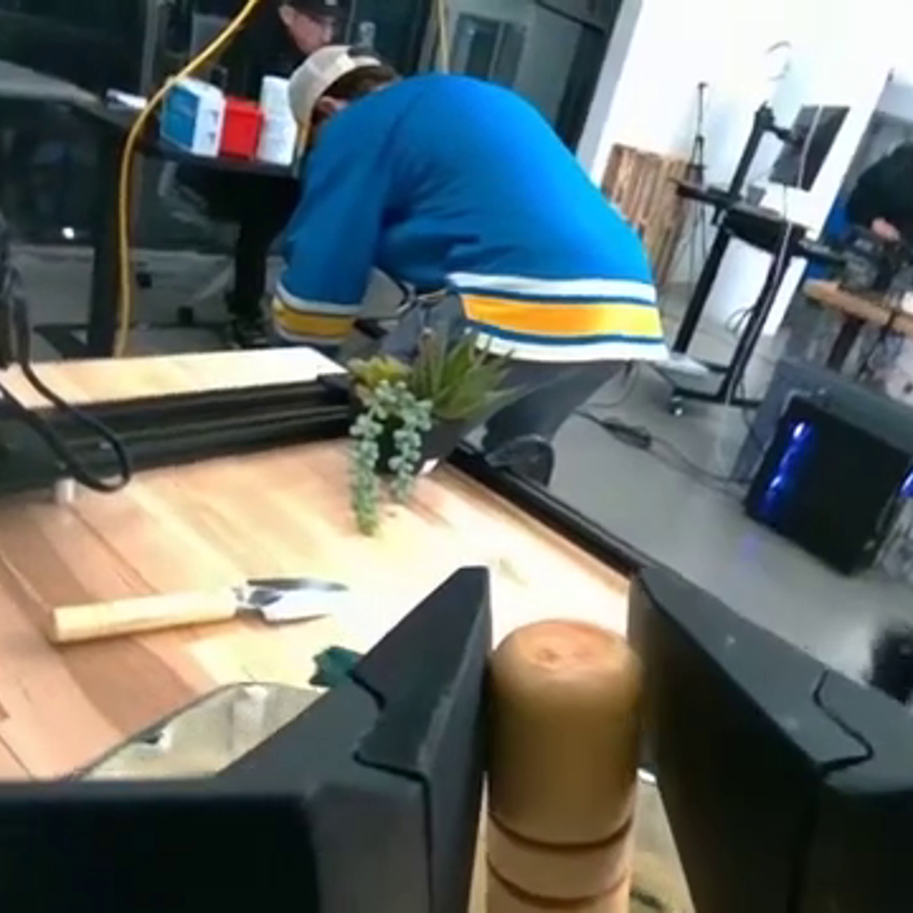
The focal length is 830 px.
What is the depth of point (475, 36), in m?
4.243
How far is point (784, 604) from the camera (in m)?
2.444
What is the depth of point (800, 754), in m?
0.061
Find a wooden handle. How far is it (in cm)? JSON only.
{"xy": [150, 612], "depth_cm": 43.1}
